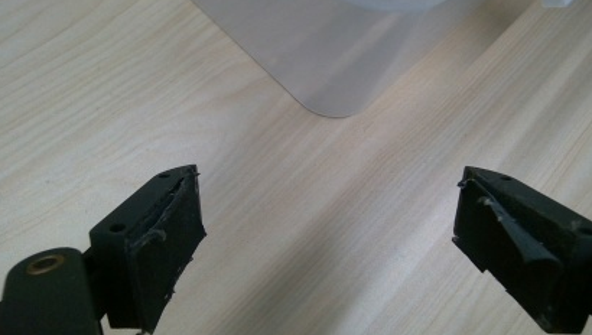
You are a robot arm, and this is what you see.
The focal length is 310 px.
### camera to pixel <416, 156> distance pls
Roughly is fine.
approximately 187 millimeters

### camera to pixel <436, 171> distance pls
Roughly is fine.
approximately 185 millimeters

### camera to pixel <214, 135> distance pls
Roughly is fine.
approximately 182 millimeters

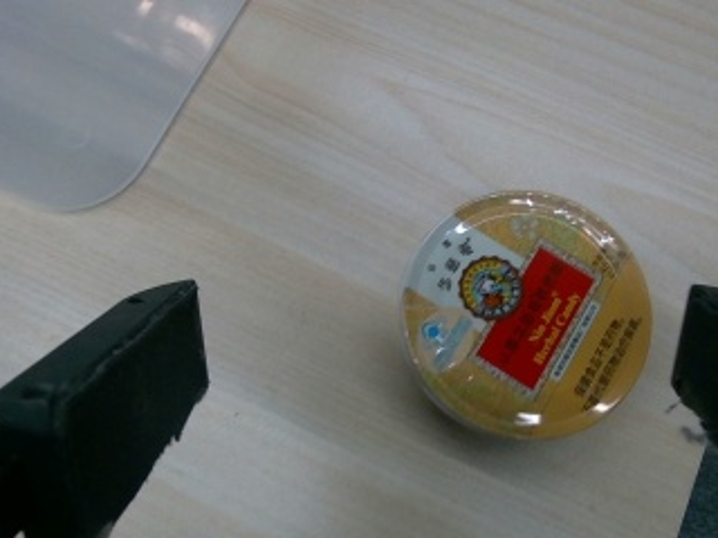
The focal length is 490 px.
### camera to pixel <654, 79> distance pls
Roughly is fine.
approximately 168 millimeters

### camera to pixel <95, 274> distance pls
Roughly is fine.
approximately 167 millimeters

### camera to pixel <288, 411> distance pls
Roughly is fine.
approximately 154 millimeters

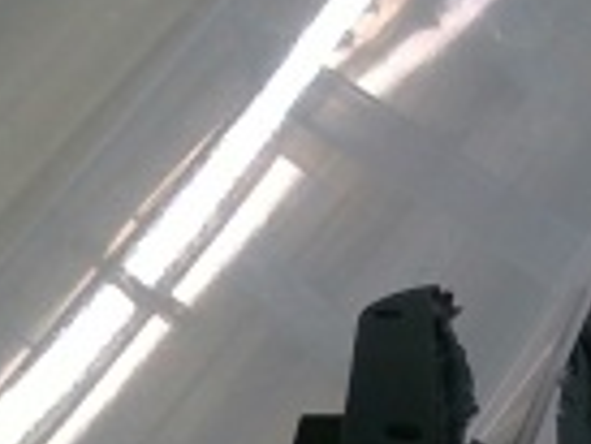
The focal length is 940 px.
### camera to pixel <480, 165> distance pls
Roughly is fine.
approximately 300 millimeters

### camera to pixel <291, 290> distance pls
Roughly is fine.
approximately 291 millimeters

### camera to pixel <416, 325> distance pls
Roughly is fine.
approximately 102 millimeters

